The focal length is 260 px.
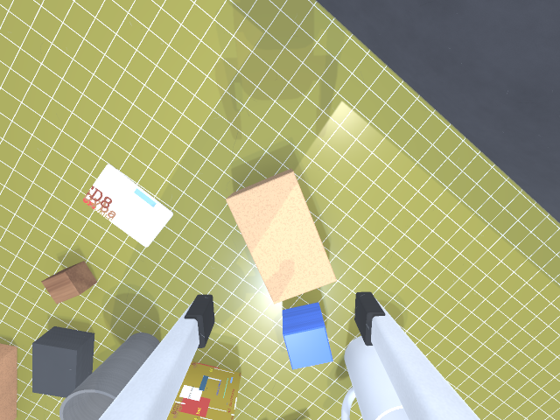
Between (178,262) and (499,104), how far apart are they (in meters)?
0.435

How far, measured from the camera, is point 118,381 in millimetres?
247

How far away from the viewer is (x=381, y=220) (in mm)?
289

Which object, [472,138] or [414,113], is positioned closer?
[414,113]

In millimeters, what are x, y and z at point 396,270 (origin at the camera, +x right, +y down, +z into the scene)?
(138, 72, 303)

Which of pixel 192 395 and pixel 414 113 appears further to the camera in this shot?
pixel 192 395

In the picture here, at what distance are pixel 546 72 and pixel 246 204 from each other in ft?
1.014

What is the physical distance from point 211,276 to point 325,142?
0.201 meters

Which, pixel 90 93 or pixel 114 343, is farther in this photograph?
pixel 114 343

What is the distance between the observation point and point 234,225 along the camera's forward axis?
29.0cm

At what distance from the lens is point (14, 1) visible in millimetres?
241

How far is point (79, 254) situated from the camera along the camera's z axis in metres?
0.297

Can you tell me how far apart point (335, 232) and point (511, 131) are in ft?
0.935

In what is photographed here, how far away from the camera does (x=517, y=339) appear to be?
1.062 feet

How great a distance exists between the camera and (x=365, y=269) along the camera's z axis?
30.2 centimetres

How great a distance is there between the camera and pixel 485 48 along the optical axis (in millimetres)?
263

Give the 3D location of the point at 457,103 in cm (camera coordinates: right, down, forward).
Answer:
(25.7, -15.4, 37.1)

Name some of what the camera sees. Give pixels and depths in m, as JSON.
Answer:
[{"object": "cup", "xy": [108, 379], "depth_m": 0.246}, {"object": "card", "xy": [128, 206], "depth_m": 0.284}, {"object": "mug", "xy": [369, 385], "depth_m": 0.262}, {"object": "cube", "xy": [305, 336], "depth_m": 0.269}, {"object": "box", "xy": [281, 236], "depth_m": 0.247}, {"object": "block", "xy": [69, 282], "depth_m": 0.272}]
